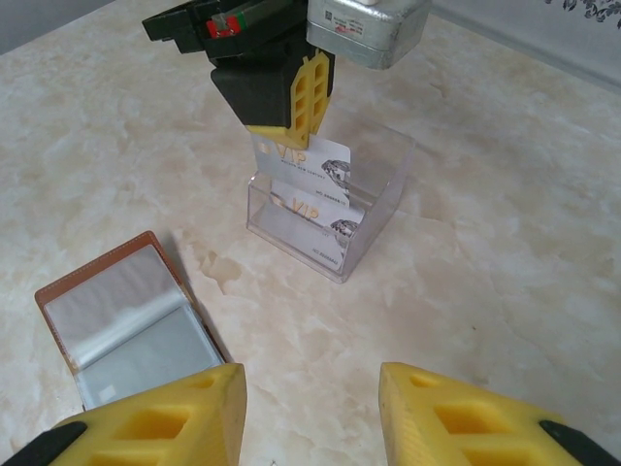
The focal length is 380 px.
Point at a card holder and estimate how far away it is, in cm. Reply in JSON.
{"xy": [130, 334], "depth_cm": 29.8}
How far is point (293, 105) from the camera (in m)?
0.214
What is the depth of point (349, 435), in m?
0.258
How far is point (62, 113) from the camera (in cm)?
46.5
